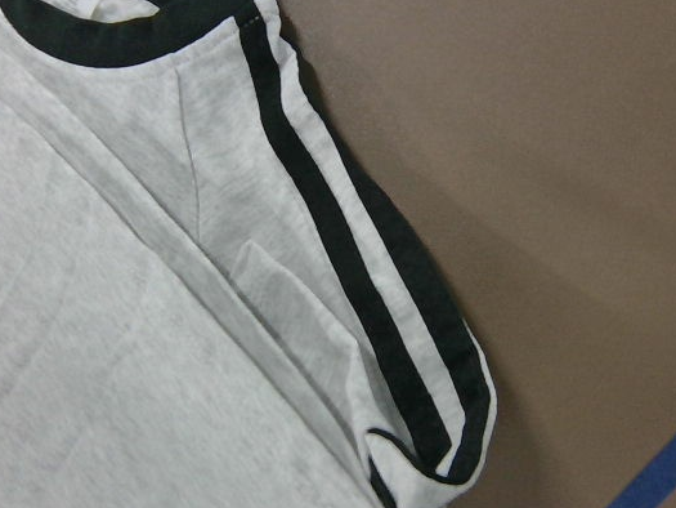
**Question:** Which is further into the scene, the point at (68, 111) or the point at (420, 275)? Return JSON.
**Answer:** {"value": "point at (68, 111)"}

**Question:** Which is further into the scene, the point at (77, 190) or the point at (416, 191)? Return JSON.
**Answer:** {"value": "point at (77, 190)"}

**Question:** Which is further into the scene, the point at (37, 170) or the point at (429, 392)? Return JSON.
**Answer:** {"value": "point at (37, 170)"}

